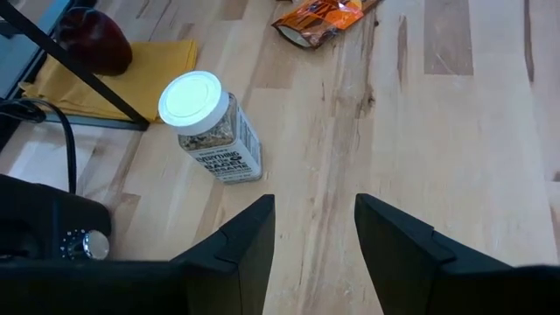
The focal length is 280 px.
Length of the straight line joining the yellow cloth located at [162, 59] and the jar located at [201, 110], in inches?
8.9 in
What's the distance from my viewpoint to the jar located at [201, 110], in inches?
7.1 in
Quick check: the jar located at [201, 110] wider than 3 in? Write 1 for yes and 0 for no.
0
